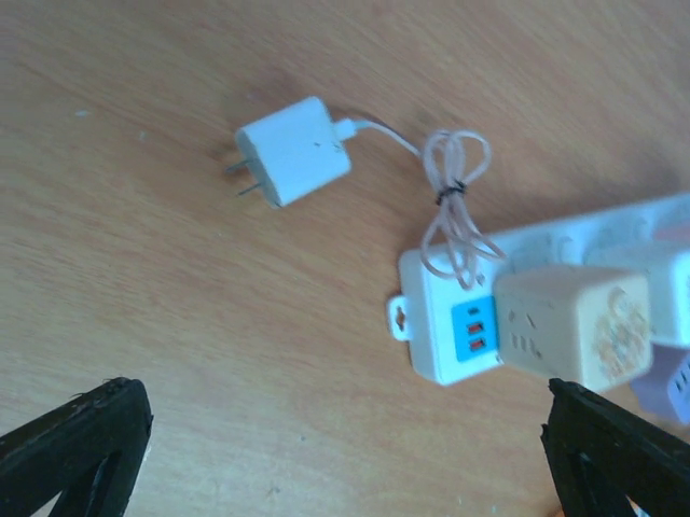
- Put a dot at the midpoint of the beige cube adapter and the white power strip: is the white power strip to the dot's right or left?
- Left
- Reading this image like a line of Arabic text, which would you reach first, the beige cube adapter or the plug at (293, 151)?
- The beige cube adapter
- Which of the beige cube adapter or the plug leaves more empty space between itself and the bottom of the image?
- The plug
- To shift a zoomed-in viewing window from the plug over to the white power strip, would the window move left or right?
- Right
